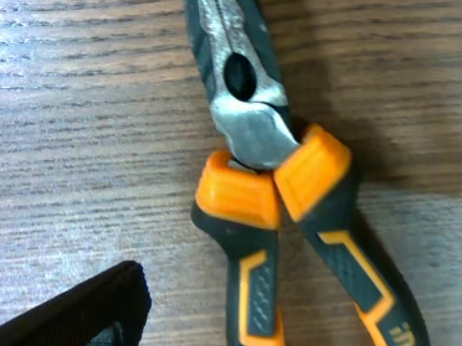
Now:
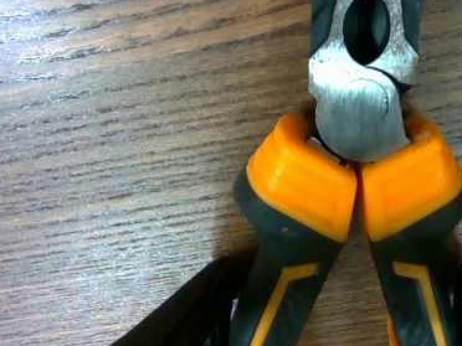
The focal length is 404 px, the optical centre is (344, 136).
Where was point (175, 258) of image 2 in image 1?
[141, 243]
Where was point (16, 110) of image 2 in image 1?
[29, 111]
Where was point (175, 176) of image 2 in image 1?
[151, 174]
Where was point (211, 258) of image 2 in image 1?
[171, 245]
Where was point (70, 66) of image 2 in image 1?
[80, 81]
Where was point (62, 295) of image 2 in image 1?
[36, 270]
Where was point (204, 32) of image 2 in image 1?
[188, 67]
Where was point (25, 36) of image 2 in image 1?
[49, 55]
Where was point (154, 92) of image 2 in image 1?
[144, 107]
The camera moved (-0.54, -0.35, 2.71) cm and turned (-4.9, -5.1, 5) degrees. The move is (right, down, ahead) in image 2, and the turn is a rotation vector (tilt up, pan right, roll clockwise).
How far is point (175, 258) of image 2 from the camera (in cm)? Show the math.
Match in image 1: (141, 243)
Lens distortion: small
With the camera's turn undone = (141, 243) rotated by (4.9, 5.1, -5) degrees = (196, 218)
Shift in y = 218 - 258 = -40 px
Pixels from centre = 218 - 136 = 82 px
Depth = (focal length * move down - pixels from centre * move ahead) / shift = (404 * (-0.35) - 82 * 2.71) / (-40) = (-141.4 - 222.22) / (-40) = -363.62 / (-40) = 9.1 cm
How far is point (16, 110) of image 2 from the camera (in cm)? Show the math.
Match in image 1: (29, 111)
Lens distortion: small
With the camera's turn undone = (29, 111) rotated by (4.9, 5.1, -5) degrees = (79, 103)
Shift in x = 79 - 16 = 63 px
Pixels from centre = 79 - 344 = -265 px
Depth = (focal length * move right - pixels from centre * move ahead) / shift = (404 * (-0.54) - (-265) * 2.71) / 63 = (-218.16 - (-718.15)) / 63 = 499.99 / 63 = 7.9 cm
